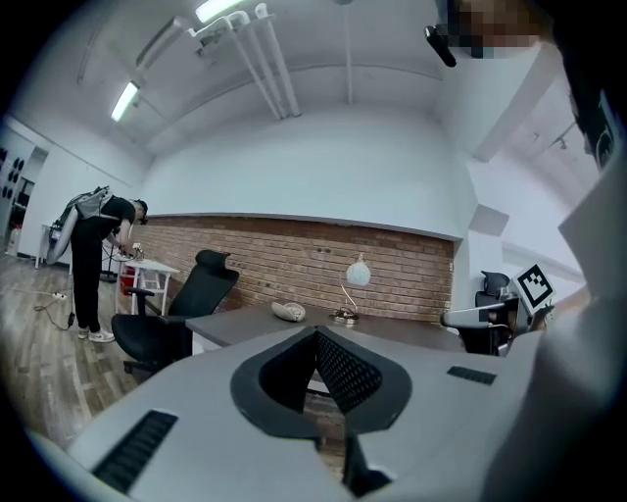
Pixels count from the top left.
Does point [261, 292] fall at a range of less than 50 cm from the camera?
no
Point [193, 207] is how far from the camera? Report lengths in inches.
57.6 in
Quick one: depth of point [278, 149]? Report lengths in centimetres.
136.9 cm
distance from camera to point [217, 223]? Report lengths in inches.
58.5 in
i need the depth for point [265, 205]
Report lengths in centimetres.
124.4 cm
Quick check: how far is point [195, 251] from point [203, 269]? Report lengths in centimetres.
55.3 cm
